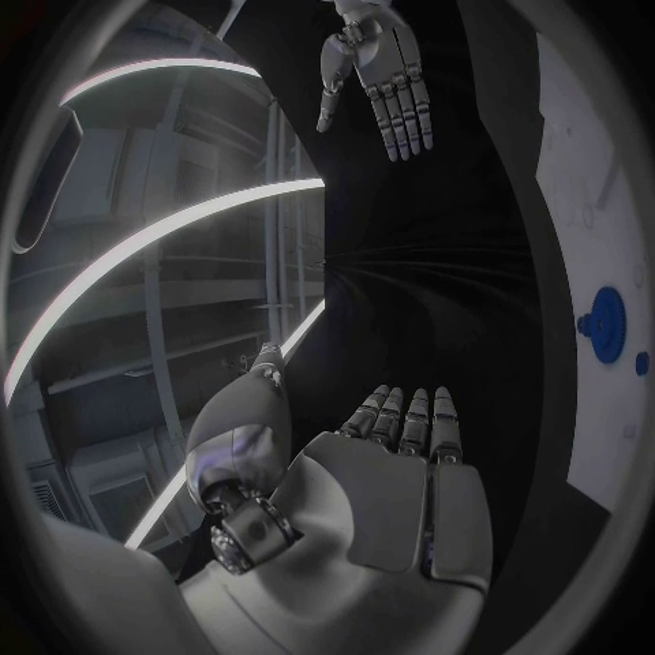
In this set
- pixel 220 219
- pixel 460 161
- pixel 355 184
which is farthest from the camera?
pixel 220 219

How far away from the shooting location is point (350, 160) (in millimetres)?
1129

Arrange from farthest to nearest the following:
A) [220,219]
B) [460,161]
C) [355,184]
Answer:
[220,219] → [355,184] → [460,161]

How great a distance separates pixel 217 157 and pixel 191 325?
1.778 meters

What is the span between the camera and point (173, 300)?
152.7cm

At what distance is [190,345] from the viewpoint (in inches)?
70.75

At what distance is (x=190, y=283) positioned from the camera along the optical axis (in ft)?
5.401

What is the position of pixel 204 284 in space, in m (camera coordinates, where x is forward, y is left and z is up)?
(1.760, 1.409, 0.397)

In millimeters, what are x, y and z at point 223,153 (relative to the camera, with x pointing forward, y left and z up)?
(1764, 1404, 1846)

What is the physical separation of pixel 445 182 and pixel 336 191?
2.822 ft

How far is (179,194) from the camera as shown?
1524 millimetres

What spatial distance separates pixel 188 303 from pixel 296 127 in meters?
1.729

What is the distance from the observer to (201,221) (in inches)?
66.93

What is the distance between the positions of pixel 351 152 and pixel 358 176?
15.6cm

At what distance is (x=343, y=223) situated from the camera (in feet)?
4.768

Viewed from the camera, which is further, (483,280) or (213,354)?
(213,354)

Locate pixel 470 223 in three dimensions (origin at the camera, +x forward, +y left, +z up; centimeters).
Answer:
(81.1, -80.4, 48.6)

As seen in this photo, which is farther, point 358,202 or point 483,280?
point 358,202

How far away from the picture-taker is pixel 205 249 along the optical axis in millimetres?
1809

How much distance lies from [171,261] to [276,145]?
2.087m

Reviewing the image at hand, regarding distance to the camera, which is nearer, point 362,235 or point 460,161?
point 460,161

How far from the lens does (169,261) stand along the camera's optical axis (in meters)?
1.515

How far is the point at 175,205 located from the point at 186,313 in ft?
3.418
